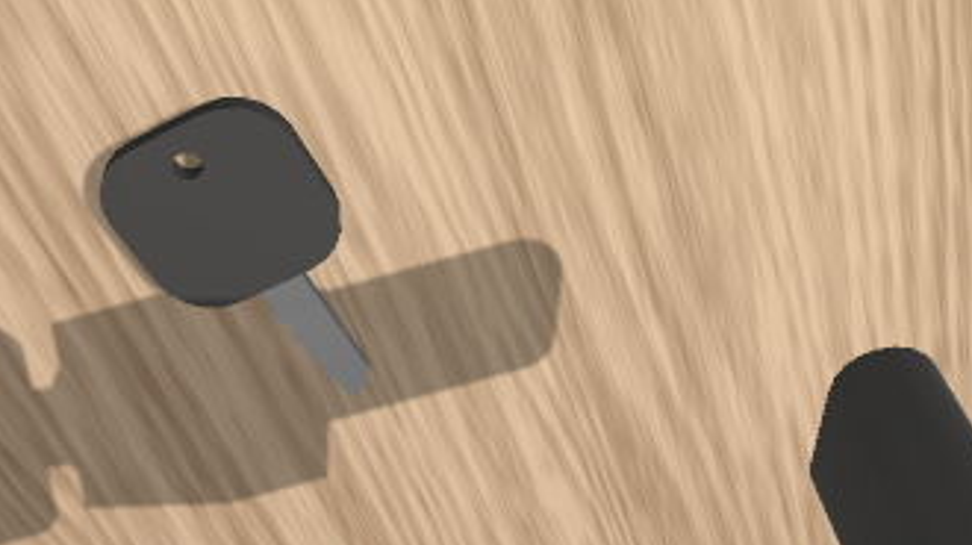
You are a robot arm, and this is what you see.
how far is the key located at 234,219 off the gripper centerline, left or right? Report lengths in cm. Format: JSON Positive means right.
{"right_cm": -1.7}
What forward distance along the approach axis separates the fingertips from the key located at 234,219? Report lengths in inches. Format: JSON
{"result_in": 1.3}
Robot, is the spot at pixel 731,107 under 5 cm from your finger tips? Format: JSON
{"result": false}
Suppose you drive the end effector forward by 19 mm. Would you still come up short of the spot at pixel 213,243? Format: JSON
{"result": true}
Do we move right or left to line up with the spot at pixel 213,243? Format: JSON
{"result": "left"}
